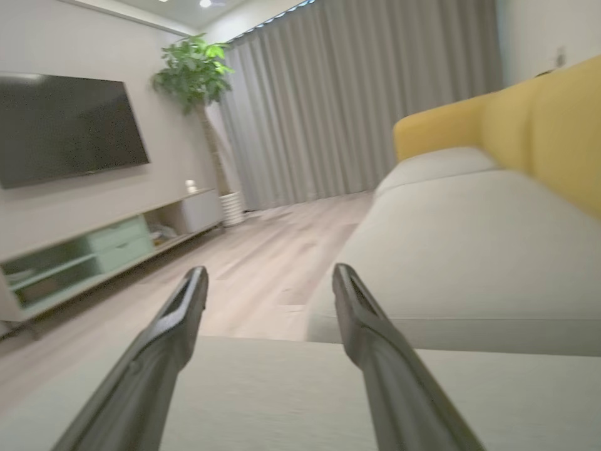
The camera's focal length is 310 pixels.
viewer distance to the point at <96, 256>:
188 cm
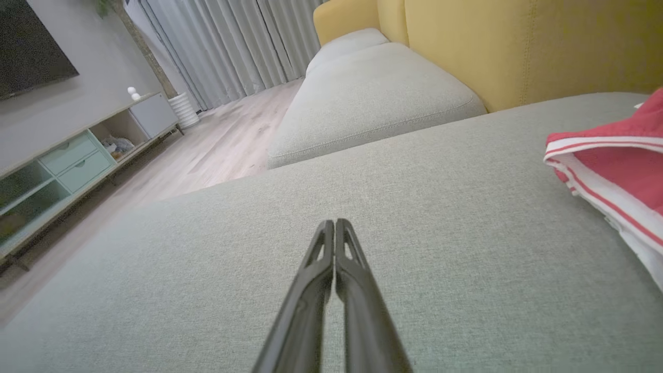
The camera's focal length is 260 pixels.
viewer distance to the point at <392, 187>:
31 cm
